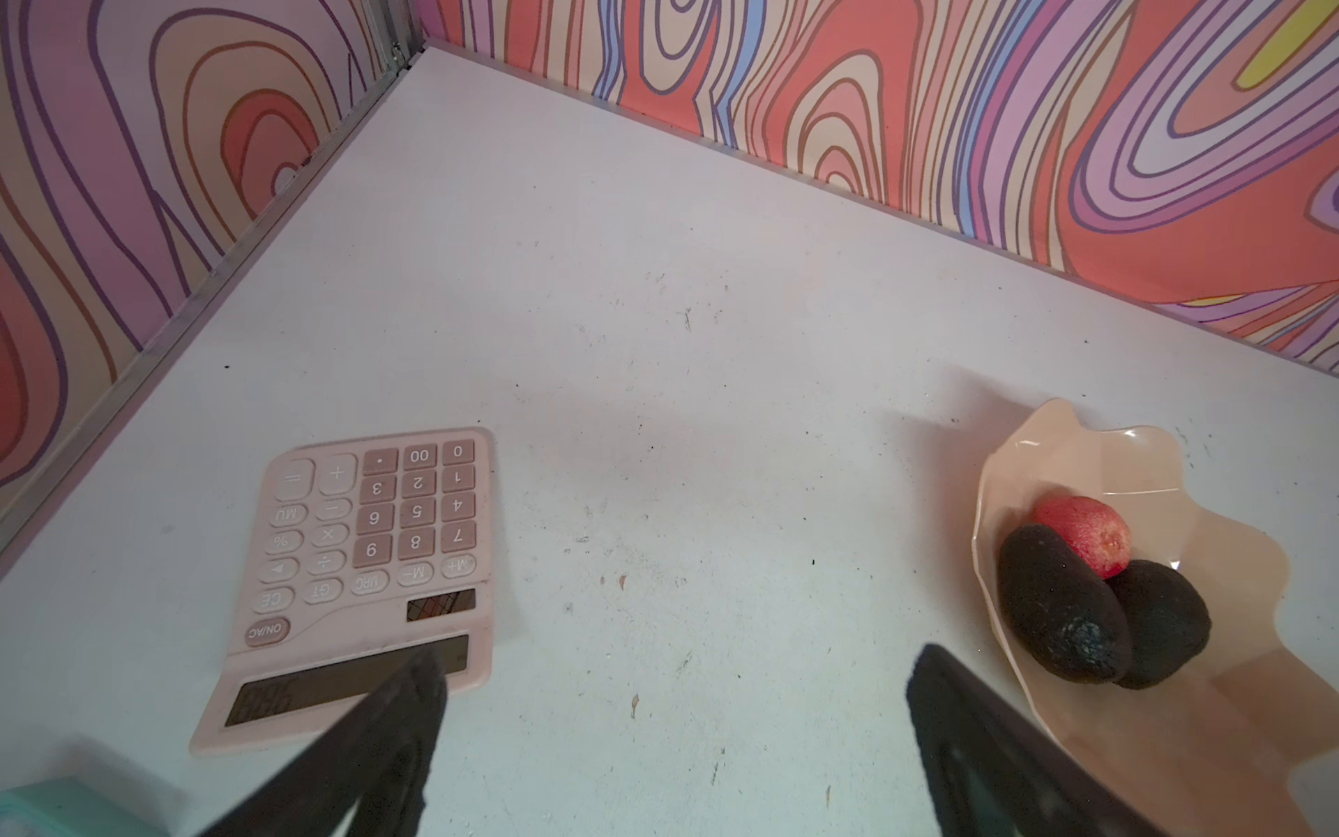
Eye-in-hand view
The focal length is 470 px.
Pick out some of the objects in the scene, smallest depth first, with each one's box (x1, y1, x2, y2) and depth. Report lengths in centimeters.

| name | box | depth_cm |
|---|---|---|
| pink calculator | [190, 429, 494, 755] | 25.0 |
| dark avocado | [998, 525, 1132, 684] | 28.2 |
| dark avocado | [1106, 560, 1211, 689] | 29.8 |
| red round fruit | [1033, 496, 1131, 579] | 32.3 |

